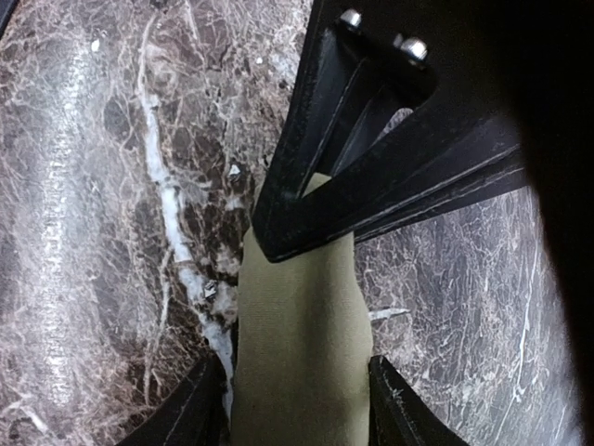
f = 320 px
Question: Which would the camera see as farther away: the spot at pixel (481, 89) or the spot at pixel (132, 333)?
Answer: spot at pixel (132, 333)

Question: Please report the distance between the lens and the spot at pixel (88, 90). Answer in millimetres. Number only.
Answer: 87

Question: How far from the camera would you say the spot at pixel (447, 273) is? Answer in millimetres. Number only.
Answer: 152

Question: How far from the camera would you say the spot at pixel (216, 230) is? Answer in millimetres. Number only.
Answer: 104

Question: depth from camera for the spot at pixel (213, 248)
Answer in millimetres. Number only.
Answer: 103

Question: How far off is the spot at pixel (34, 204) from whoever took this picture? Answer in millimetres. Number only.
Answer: 78

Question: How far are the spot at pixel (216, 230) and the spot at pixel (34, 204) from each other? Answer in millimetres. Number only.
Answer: 62

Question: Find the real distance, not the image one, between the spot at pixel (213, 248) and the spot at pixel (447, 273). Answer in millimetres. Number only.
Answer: 121

